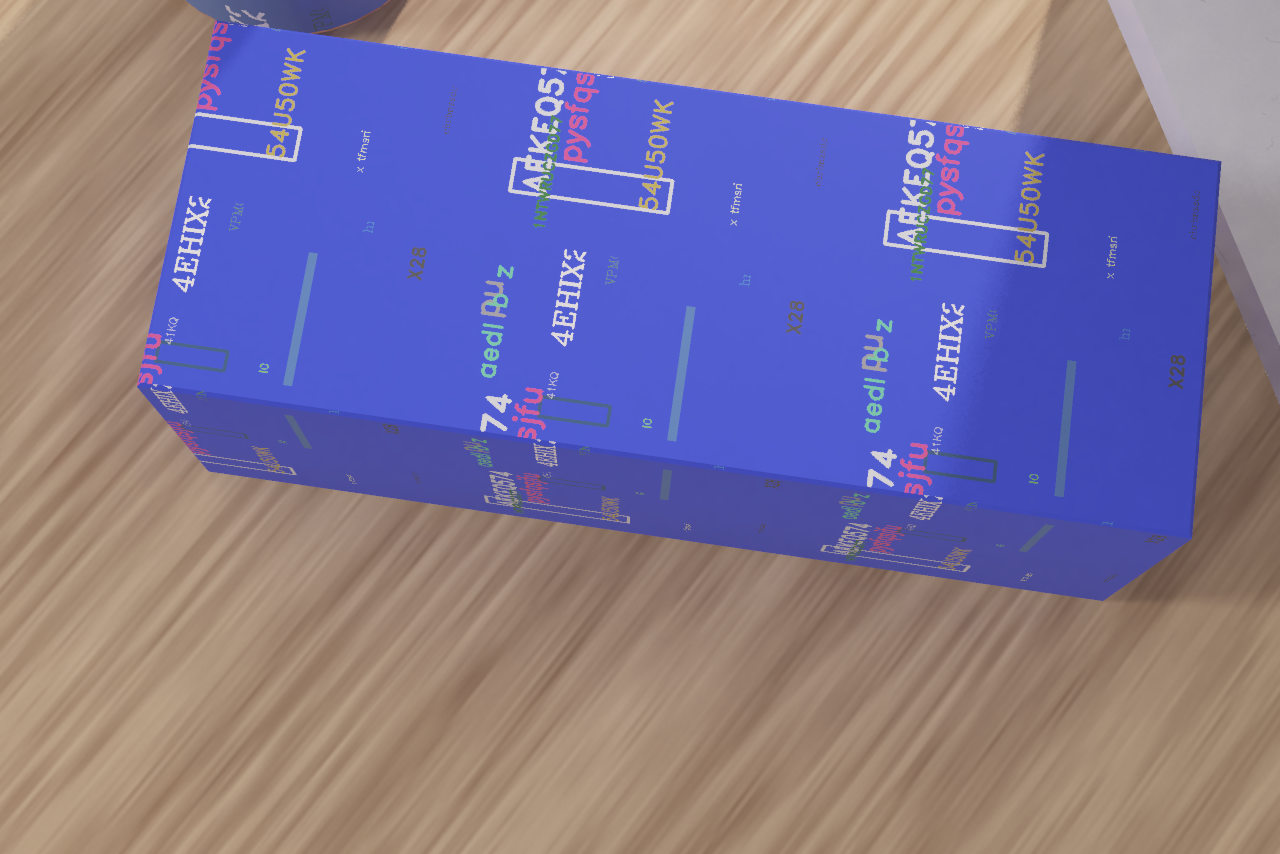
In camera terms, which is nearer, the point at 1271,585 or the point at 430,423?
the point at 430,423

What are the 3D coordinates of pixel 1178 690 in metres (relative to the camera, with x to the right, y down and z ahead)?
(0.119, 0.058, 0.447)

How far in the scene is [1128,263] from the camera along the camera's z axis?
0.395 meters

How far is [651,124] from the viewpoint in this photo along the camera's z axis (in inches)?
15.77

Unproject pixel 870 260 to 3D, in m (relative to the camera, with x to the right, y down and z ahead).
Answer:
(0.045, -0.032, 0.394)

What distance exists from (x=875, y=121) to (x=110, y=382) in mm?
184

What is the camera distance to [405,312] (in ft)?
1.280

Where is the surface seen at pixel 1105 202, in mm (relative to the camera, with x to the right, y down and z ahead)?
(91, -44, 398)

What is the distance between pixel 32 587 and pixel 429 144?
140 millimetres

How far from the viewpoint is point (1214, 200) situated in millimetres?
398

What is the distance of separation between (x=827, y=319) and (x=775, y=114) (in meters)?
0.043

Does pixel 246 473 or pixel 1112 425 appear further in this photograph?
pixel 246 473

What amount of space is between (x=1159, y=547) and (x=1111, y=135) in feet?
0.417

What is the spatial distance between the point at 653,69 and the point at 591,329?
114mm

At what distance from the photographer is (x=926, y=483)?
0.383m

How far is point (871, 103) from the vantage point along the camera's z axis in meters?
0.481

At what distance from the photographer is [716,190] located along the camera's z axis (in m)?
0.397

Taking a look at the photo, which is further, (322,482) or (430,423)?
(322,482)

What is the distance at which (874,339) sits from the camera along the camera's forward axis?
39.0 cm

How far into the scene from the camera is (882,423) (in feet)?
1.267

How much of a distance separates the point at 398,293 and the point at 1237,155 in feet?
0.659
